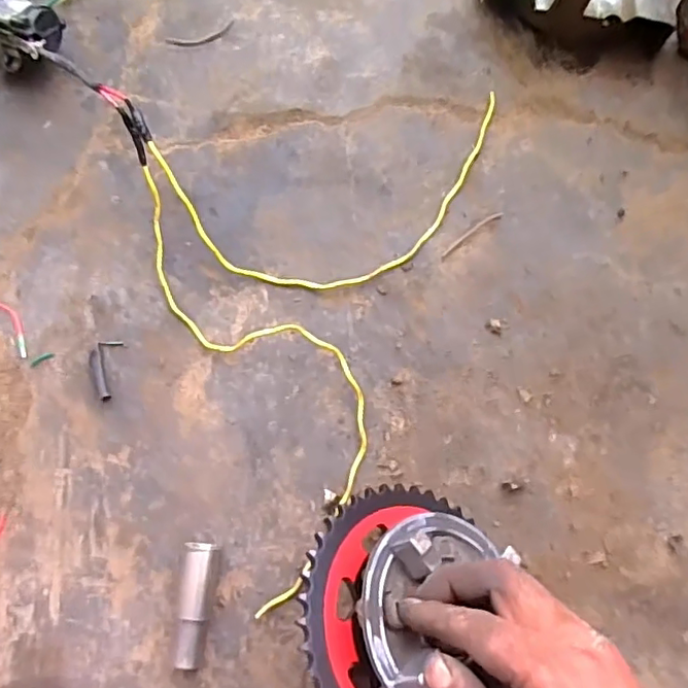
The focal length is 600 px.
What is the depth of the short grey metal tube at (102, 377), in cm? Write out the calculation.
Edge pixels: (95, 347), (105, 401)
True span ~ 4.1 cm
Span in pixels = sqrt((105 - 95)**2 + (401 - 347)**2) = 55 px
Depth = focal length * true span / span in pixels = 600 * 4.1 / 55 = 44.7 cm
